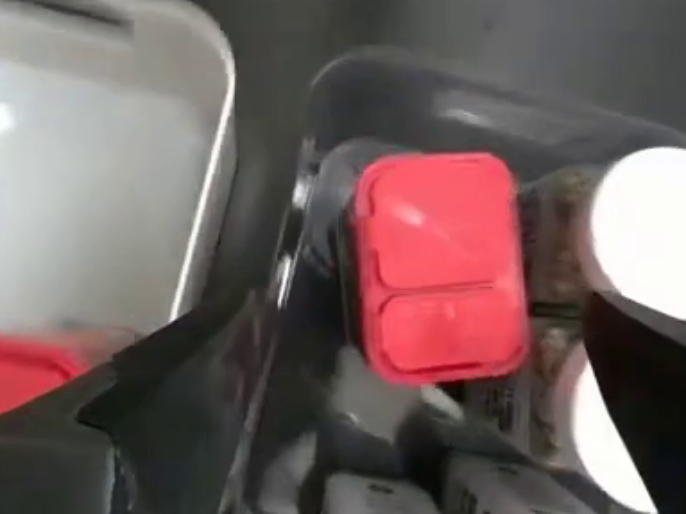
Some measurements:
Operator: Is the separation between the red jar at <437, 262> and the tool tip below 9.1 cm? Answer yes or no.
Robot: yes
